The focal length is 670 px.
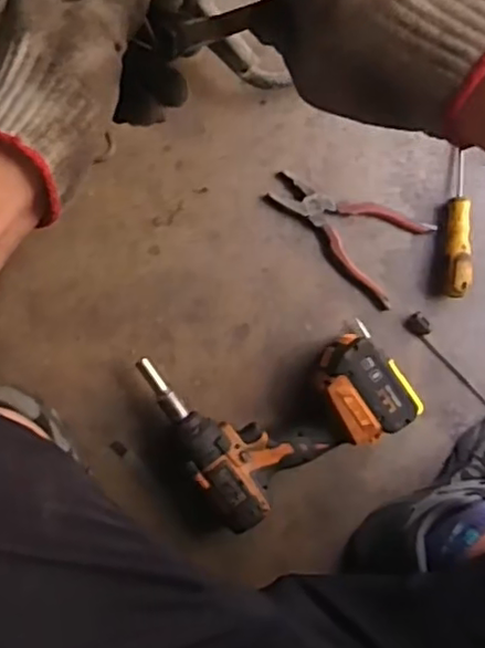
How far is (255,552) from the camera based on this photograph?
784mm

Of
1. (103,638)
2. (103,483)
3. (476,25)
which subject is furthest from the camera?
(103,483)

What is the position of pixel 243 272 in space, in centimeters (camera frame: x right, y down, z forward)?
(0.1, -5.9, 78.0)

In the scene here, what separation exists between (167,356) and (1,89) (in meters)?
0.499

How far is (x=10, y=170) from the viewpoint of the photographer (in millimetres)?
284

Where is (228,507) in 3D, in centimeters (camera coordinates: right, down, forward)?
(-1.6, 19.6, 72.1)

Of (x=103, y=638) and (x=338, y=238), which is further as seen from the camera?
(x=338, y=238)

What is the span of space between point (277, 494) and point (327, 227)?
1.037ft

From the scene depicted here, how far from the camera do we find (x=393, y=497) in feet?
2.712

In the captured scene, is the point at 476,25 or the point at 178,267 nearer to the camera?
the point at 476,25

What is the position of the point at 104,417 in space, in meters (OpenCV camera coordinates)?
(-0.158, 0.107, 0.765)

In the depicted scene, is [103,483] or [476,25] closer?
[476,25]

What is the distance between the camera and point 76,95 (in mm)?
287

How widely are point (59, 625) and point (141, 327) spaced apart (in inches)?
16.15

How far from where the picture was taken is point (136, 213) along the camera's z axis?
75.5cm

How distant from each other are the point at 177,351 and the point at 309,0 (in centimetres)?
54.3

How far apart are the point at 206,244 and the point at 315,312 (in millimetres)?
151

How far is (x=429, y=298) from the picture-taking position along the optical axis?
825 millimetres

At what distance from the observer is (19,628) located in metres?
0.362

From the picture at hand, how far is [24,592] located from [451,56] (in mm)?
335

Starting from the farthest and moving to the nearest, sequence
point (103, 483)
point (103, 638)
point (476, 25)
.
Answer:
point (103, 483), point (103, 638), point (476, 25)

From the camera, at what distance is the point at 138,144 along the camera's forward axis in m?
0.743

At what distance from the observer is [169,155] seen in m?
0.760
